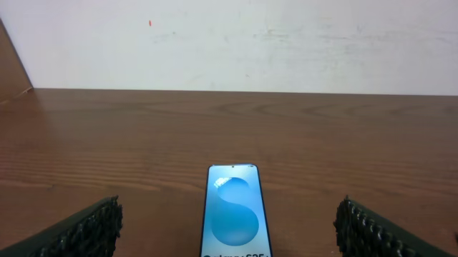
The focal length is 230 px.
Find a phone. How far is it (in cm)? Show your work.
Location: (234, 225)
Endpoints: (204, 210), (264, 210)
Span in the image = 264 - 204 = 60 px
Real span ≈ 7.3 cm
Distance from the camera = focal length · real span / span in the image = 230 · 7.3 / 60 = 28.0 cm
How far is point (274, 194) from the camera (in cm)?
31.5
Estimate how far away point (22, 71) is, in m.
0.576
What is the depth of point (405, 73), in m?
0.576
